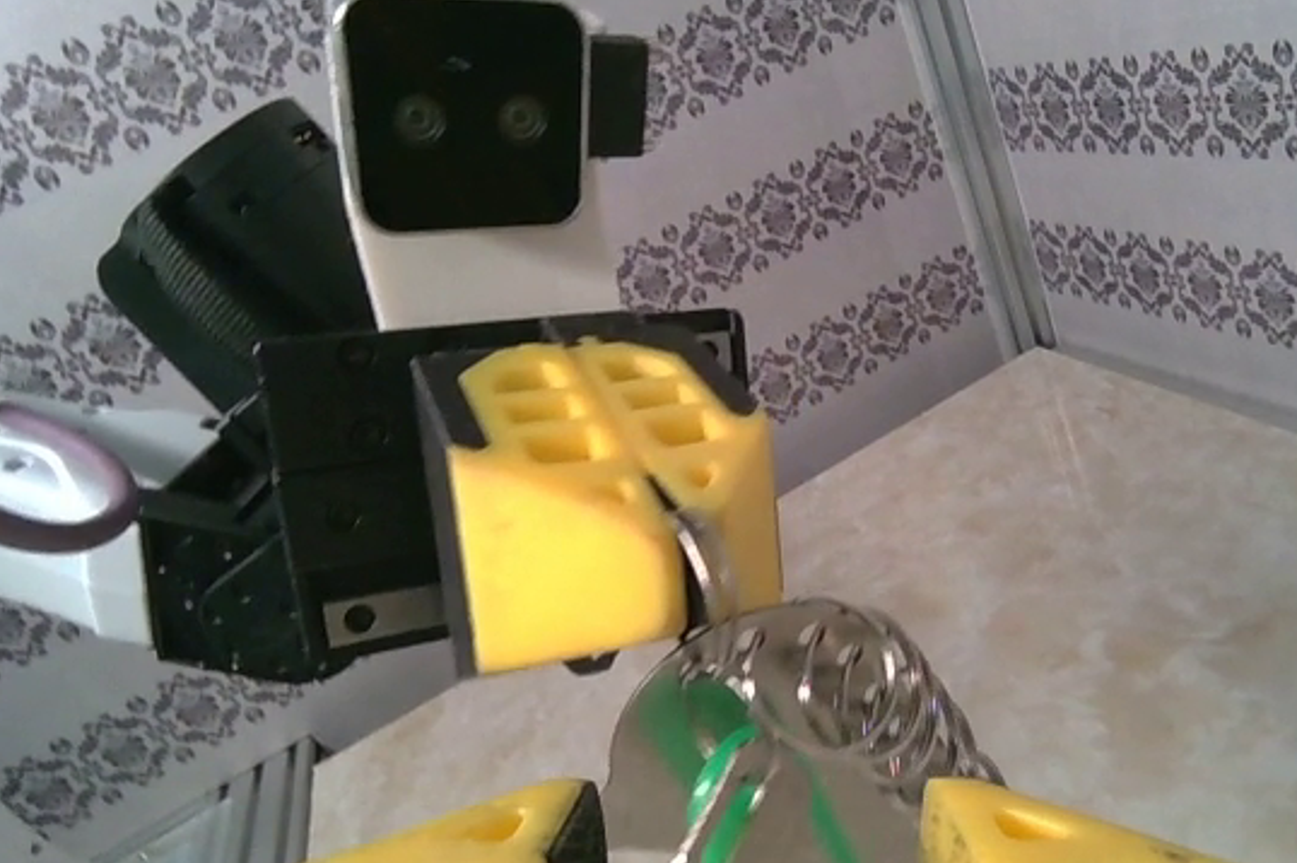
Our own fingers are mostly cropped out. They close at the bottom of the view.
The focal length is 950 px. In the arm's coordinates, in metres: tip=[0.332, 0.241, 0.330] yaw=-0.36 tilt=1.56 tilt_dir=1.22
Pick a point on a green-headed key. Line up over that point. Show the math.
Green-headed key: pixel (702, 767)
Going straight down, the gripper lands: below the image
Offset right in the image ≈ -0.013 m
Offset up in the image ≈ 0.027 m
Image right, in the arm's axes = (cos(yaw), sin(yaw)) = (cos(-0.36), sin(-0.36)) = (0.936, -0.352)
Image up, in the arm's axes = (-sin(yaw), cos(yaw)) = (0.352, 0.936)
Move = offset right × image right + offset up × image up = -0.013 × (0.936, -0.352) + 0.027 × (0.352, 0.936) = (-0.003, 0.030) m
Goal = tip + move = (0.332, 0.241) + (-0.003, 0.030) = (0.329, 0.271) m
Distance to move = √((-0.003)² + 0.030²) = 0.030 m
Already lined up (within 0.02 m)? 0.030 ≥ 0.02, so no
